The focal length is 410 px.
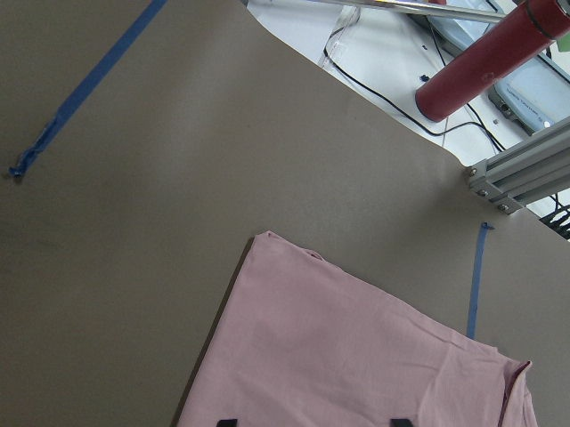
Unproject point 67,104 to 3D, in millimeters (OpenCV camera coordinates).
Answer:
(-159, -81, 301)

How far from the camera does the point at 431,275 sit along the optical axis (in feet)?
1.32

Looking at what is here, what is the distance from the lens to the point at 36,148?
282 millimetres

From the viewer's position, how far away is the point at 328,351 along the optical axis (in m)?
0.32

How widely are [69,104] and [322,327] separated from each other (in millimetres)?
255

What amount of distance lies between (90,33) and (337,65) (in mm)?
365

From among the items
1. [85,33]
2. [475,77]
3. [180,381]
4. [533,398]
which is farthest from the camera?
[475,77]

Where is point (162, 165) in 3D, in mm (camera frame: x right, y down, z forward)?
(-94, -39, 318)

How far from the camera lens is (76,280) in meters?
0.26

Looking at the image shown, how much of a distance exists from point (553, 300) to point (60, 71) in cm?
54.3

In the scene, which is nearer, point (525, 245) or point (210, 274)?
point (210, 274)

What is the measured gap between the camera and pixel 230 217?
328 mm

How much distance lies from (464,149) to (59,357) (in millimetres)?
631

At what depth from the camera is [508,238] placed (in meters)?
0.47

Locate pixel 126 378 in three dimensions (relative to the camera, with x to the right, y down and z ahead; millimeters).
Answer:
(-99, 101, 258)

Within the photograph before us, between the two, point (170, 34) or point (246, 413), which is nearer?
point (246, 413)

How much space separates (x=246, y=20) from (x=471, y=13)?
1.550 ft

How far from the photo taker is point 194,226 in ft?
1.02

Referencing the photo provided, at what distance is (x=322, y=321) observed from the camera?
1.087 feet

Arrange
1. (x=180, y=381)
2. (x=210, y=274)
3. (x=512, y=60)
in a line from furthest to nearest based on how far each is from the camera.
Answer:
(x=512, y=60) > (x=210, y=274) > (x=180, y=381)

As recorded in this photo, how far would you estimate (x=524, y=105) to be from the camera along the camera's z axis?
75.0 centimetres

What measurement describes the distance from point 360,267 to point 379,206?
0.07 m

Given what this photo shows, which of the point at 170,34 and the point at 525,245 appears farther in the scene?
the point at 525,245
